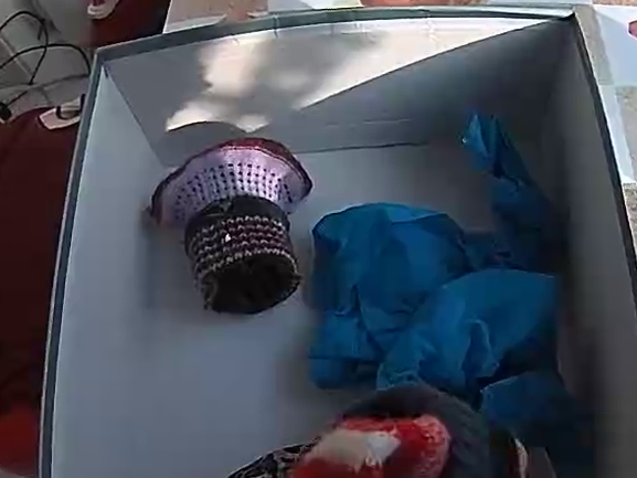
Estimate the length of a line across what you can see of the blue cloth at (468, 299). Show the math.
Physical span: about 10.0 cm
Edge pixels: (321, 319), (557, 288)
Span in pixels = sqrt((557 - 321)^2 + (319 - 288)^2) = 238 px
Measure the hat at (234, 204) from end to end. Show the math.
Physical span: about 7.5 cm
Edge pixels: (203, 151), (288, 294)
Span in pixels = sqrt((288 - 203)^2 + (294 - 151)^2) = 166 px
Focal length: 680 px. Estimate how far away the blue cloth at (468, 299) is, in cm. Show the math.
Distance from the camera = focal length * physical span / span in pixels = 680 * 10.0 / 238 = 28.6 cm
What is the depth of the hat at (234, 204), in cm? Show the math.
Distance from the camera = focal length * physical span / span in pixels = 680 * 7.5 / 166 = 30.7 cm
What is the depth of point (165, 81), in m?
0.28
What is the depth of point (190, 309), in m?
0.31
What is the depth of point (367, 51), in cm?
27.7
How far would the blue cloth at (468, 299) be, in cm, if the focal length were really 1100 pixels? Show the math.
Distance from the camera = focal length * physical span / span in pixels = 1100 * 10.0 / 238 = 46.2 cm
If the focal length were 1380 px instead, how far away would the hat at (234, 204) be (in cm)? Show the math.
Distance from the camera = focal length * physical span / span in pixels = 1380 * 7.5 / 166 = 62.3 cm
